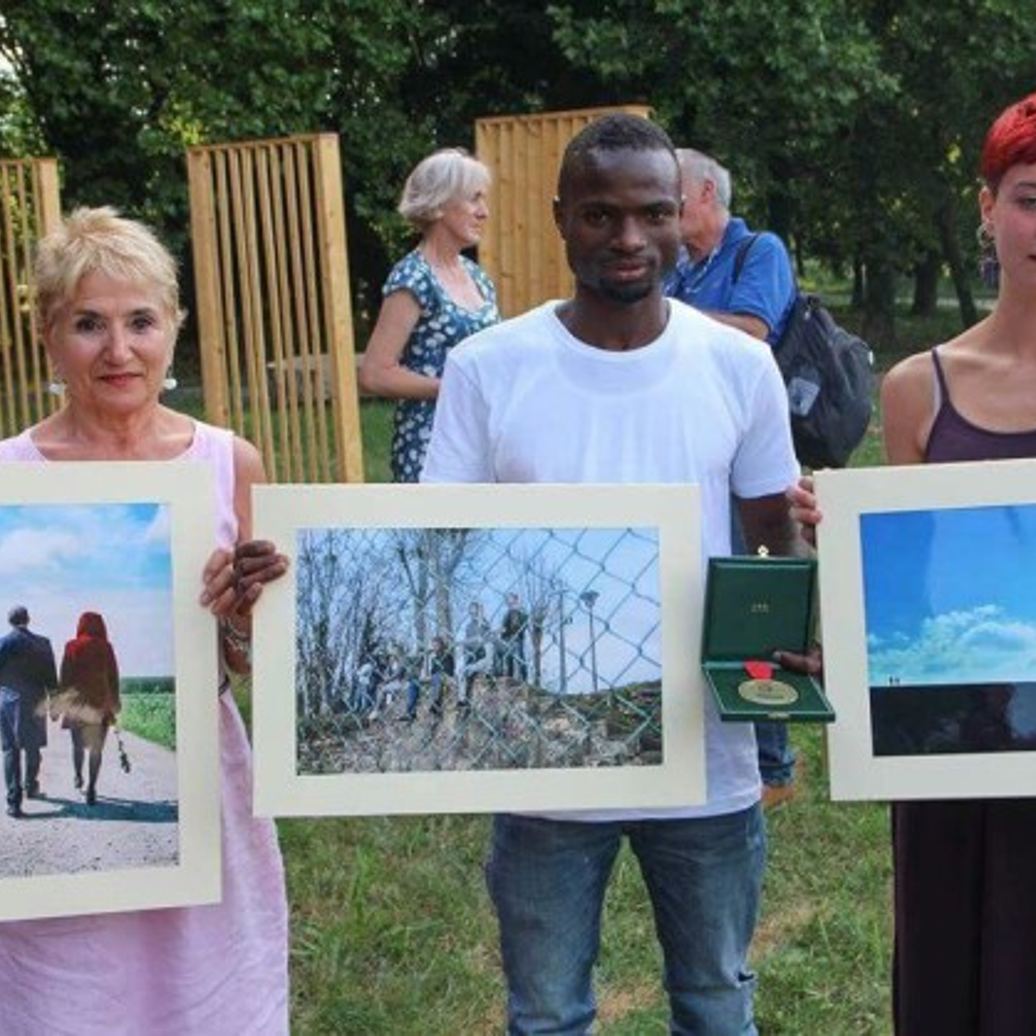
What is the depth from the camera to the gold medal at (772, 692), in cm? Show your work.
Opposite edges: (738, 692), (798, 692)
Actual size parallel to the image plane: about 8.4 cm
Size in the image = 798 - 738 = 60 px
Focal length: about 1580 px
Depth = focal length * actual size / size in the image = 1580 * 8.4 / 60 = 221.2 cm
